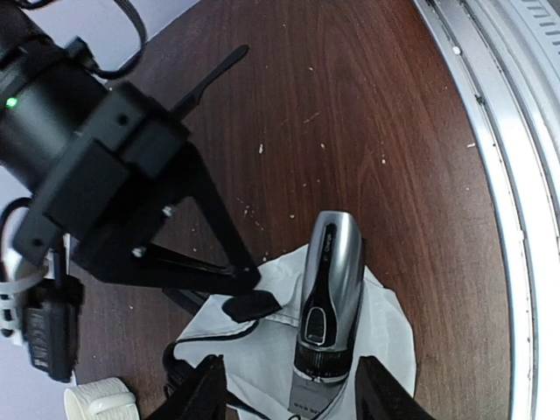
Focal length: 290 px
* **sensor-to-spot at [475, 255] distance:** 16.9 cm
* **more remote of the spot at [372, 369] and the spot at [432, 16]:** the spot at [432, 16]
* **the spot at [148, 139] camera depth:** 7.8 cm
* **distance camera to the spot at [375, 294]:** 17.3 cm
